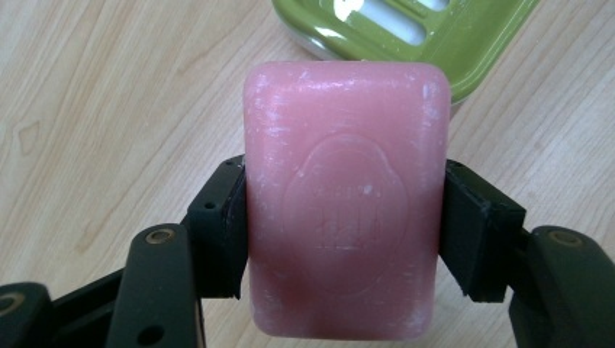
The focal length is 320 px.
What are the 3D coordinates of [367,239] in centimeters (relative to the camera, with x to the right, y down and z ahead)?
(1.5, 1.6, 7.8)

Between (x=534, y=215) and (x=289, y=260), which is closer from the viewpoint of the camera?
(x=289, y=260)

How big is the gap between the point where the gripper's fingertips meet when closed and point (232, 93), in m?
0.082

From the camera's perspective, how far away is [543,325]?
60mm

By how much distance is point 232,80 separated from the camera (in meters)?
0.159

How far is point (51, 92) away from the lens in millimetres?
170

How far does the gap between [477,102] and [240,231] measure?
0.130 m

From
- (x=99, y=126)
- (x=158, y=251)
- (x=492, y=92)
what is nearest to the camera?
(x=158, y=251)

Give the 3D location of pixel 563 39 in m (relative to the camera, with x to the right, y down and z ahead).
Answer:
(0.117, -0.062, 0.143)

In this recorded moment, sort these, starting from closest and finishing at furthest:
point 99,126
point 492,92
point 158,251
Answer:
1. point 158,251
2. point 492,92
3. point 99,126

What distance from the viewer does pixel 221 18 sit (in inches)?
6.13

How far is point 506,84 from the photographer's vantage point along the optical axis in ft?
0.484

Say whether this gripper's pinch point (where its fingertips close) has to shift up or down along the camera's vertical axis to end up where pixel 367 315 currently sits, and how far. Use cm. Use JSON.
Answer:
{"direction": "down", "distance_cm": 3.0}

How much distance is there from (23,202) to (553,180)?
0.927ft

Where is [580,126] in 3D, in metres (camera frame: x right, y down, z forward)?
(0.128, -0.022, 0.146)

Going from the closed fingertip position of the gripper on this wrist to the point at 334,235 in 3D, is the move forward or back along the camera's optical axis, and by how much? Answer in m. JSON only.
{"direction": "back", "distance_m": 0.035}

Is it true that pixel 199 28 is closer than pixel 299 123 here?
No

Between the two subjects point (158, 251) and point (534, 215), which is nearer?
point (158, 251)

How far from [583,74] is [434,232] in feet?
0.422

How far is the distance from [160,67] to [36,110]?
76 millimetres

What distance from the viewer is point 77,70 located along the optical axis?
167 mm

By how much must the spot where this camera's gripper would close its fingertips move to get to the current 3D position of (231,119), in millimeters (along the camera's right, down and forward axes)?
(-49, -36, 48)

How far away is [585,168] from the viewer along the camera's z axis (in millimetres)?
148

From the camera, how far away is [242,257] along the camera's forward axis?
0.268ft

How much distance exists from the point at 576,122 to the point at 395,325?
0.137 meters

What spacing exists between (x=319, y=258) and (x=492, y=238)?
0.040 m

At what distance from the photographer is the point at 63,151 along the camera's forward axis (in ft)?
0.567
